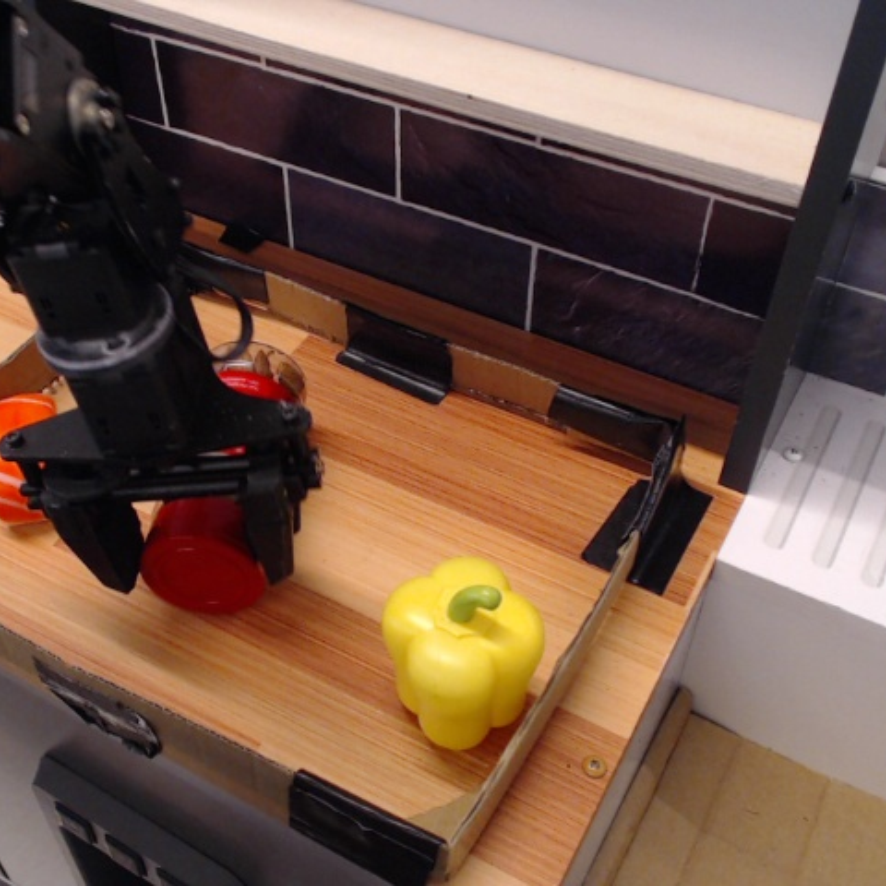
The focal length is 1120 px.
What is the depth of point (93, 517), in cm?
37.2
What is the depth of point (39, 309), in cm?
30.7
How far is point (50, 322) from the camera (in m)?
0.310
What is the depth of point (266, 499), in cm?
35.2
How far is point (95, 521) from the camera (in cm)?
37.3
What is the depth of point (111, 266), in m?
0.296
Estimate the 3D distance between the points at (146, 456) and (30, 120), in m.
0.122
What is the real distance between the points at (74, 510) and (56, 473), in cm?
1.3
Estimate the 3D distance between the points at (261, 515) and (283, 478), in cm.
1.4
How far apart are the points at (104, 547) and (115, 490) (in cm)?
2.3
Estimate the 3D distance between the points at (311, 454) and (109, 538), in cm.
7.9
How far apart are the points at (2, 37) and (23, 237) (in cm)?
6.4
